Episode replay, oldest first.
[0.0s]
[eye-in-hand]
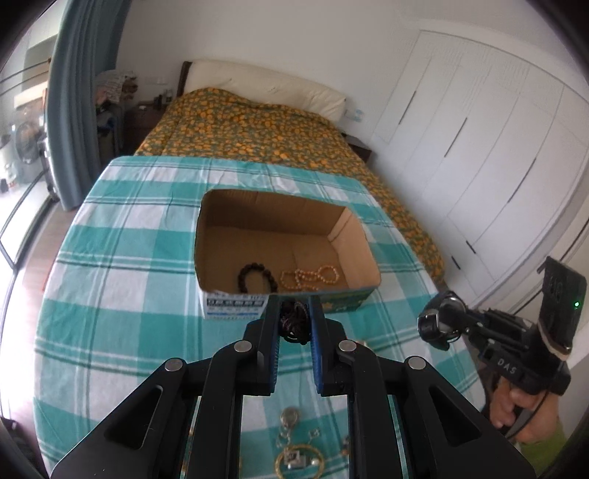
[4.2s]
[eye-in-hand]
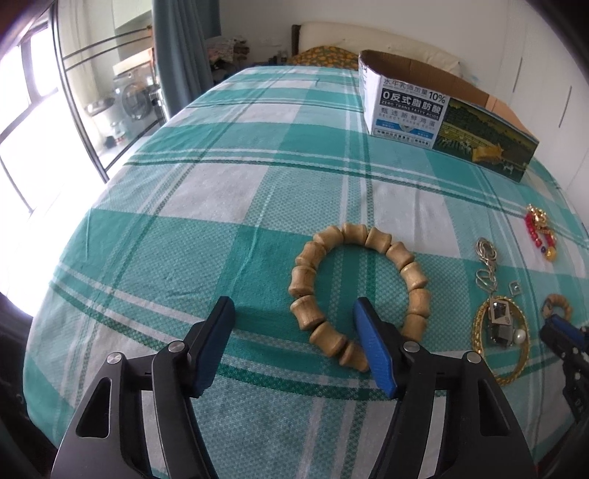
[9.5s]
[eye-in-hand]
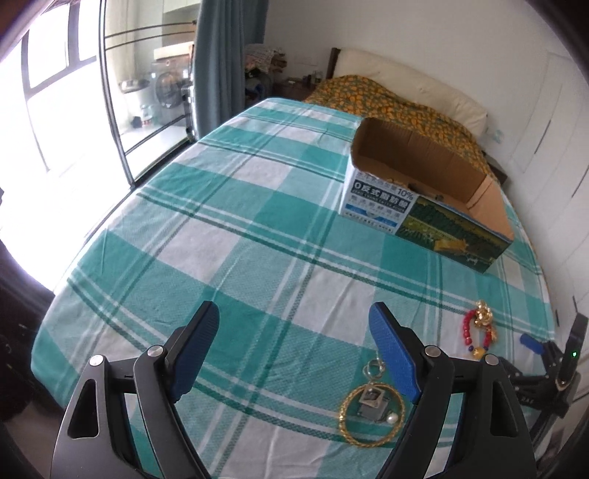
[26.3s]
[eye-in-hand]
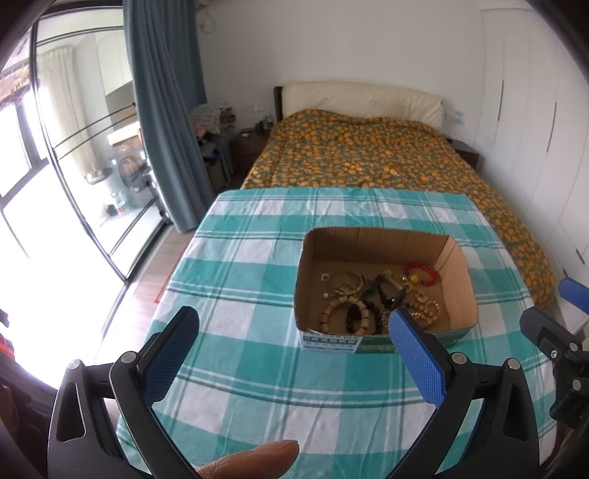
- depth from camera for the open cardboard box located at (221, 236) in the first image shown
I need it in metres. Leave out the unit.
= 0.42
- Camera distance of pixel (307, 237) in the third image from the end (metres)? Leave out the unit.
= 0.15
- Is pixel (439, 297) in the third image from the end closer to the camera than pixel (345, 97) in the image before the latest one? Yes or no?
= Yes.
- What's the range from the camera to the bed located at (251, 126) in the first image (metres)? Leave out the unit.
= 1.69
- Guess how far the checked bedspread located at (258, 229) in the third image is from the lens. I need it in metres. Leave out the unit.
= 0.28
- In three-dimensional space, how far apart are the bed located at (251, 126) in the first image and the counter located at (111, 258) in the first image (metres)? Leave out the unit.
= 1.71
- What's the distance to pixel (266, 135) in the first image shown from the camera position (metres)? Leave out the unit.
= 1.66
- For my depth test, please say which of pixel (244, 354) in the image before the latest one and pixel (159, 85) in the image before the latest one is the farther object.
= pixel (159, 85) in the image before the latest one
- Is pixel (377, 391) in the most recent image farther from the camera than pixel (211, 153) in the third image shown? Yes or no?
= No.
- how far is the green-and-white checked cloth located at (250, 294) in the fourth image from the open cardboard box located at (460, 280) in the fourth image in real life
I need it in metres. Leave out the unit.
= 0.40
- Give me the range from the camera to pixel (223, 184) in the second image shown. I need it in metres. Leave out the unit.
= 0.19
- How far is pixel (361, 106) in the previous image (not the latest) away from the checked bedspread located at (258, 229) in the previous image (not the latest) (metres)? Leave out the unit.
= 1.82
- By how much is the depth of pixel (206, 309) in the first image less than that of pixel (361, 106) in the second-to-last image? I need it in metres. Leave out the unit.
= 1.29
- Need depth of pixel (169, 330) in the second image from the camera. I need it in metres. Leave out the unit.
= 0.11
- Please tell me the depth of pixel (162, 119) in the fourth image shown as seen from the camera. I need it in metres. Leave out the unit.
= 1.24
